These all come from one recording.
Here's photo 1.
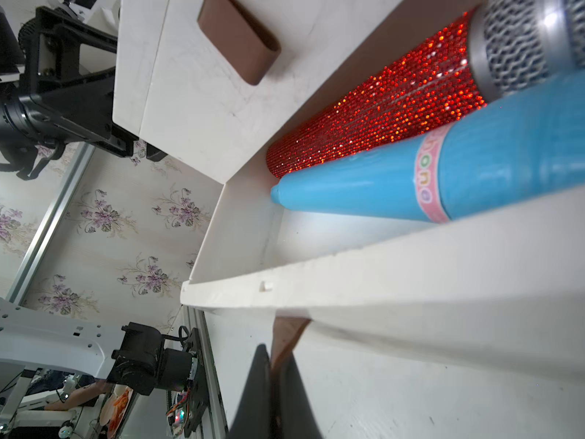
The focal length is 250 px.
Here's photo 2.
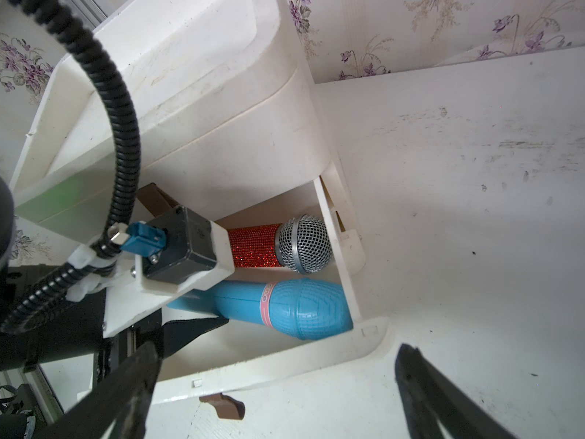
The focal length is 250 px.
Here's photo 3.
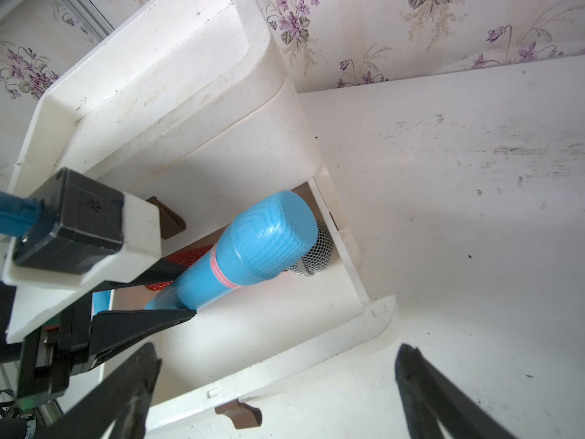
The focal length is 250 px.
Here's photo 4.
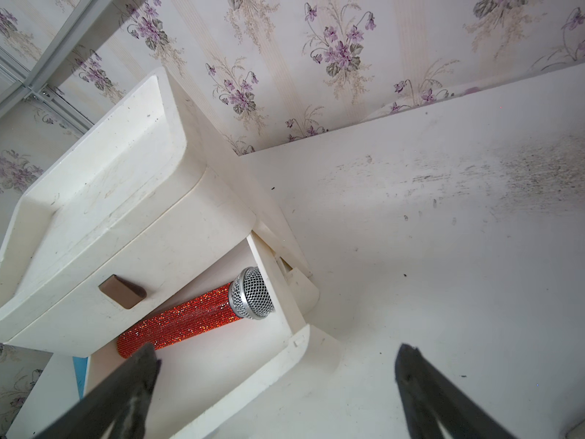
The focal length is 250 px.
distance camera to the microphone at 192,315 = 26.8 cm.
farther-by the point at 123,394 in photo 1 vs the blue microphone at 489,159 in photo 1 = 71.2 cm.
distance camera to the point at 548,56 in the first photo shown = 8.1 cm.
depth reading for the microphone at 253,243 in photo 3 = 13.8 cm.
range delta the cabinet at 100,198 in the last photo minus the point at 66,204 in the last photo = -5.5 cm.
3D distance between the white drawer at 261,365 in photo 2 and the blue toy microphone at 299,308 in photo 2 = 4.9 cm.
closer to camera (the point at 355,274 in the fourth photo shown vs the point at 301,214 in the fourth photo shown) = The point at 355,274 in the fourth photo shown.
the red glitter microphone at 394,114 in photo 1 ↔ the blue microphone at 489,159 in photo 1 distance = 5.8 cm.
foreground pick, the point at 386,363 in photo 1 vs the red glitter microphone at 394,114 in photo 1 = The red glitter microphone at 394,114 in photo 1.
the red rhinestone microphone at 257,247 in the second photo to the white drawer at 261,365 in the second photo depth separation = 7.6 cm.
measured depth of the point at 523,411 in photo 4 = 22.3 cm.
